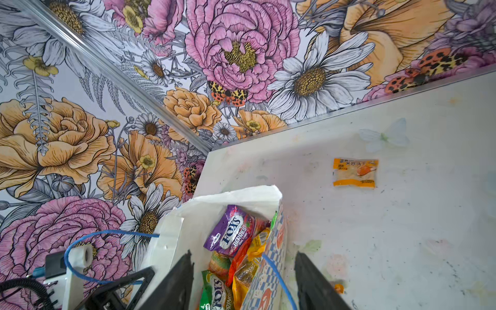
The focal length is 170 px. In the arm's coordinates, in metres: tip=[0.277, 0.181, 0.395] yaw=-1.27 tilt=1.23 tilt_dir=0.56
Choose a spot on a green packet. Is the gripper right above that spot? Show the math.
Green packet: at (216, 299)
Spot straight below the gripper: (358, 298)
Error right in the picture: about -0.244 m
Error up in the picture: about 0.001 m
Picture right, in the arm's axes = (cos(yaw), sin(yaw)) = (cos(-1.27), sin(-1.27)) = (0.296, -0.955)
Picture up, in the arm's axes = (-sin(yaw), cos(yaw)) = (0.955, 0.296)
Move = error right * picture right + error up * picture up = -0.244 * (0.296, -0.955) + 0.001 * (0.955, 0.296) = (-0.071, 0.233) m
New position = tip + move = (0.277, 0.181) + (-0.071, 0.233) = (0.206, 0.414) m
Length of the move = sqrt((-0.071)^2 + 0.233^2) = 0.244 m
Lined up (within 0.02 m)? 0.244 >= 0.02, so no
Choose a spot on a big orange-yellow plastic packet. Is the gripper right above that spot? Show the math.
Big orange-yellow plastic packet: at (248, 267)
Spot straight below the gripper: (358, 298)
Error right in the picture: about -0.176 m
Error up in the picture: about 0.053 m
Picture right, in the arm's axes = (cos(yaw), sin(yaw)) = (cos(-1.27), sin(-1.27)) = (0.296, -0.955)
Picture up, in the arm's axes = (-sin(yaw), cos(yaw)) = (0.955, 0.296)
Move = error right * picture right + error up * picture up = -0.176 * (0.296, -0.955) + 0.053 * (0.955, 0.296) = (-0.001, 0.184) m
New position = tip + move = (0.277, 0.181) + (-0.001, 0.184) = (0.276, 0.365) m
Length of the move = sqrt((-0.001)^2 + 0.184^2) = 0.184 m
Lined up (within 0.02 m)? 0.184 >= 0.02, so no
